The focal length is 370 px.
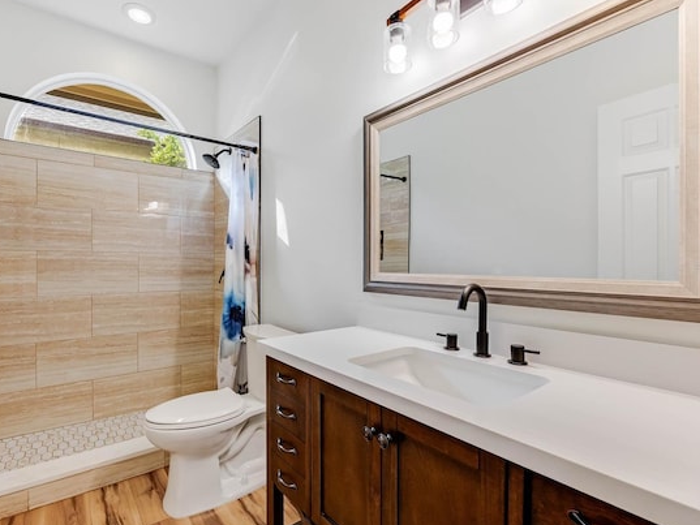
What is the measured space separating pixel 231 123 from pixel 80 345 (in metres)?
1.96

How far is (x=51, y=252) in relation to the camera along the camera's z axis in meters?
2.30

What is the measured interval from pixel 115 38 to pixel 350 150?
222 cm

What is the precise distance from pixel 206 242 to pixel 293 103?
141 cm

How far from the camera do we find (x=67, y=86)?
2.51m

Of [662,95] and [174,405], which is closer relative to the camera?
[662,95]

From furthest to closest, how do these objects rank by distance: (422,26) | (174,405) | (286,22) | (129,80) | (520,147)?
(129,80)
(286,22)
(174,405)
(422,26)
(520,147)

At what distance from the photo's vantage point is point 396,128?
1.53 m

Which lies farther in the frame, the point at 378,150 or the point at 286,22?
the point at 286,22

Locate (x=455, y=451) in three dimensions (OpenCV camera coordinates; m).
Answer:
(0.21, 0.38, 0.75)

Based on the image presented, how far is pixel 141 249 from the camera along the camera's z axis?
2635 millimetres

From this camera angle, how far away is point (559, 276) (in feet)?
3.55

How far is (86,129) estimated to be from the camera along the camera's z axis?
259 centimetres

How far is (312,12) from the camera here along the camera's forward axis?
6.50 feet

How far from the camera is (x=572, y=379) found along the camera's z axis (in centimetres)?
96

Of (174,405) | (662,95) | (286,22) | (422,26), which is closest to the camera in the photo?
(662,95)

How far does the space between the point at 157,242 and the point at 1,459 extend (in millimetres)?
1555

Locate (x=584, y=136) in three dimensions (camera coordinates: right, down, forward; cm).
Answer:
(64, -34, 105)

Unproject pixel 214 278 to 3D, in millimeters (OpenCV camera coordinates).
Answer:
(-1127, 131, 2961)

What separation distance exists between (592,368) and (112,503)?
2166 millimetres

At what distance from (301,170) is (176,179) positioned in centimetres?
133

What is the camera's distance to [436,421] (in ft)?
2.55

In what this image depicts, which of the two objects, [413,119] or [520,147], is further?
[413,119]
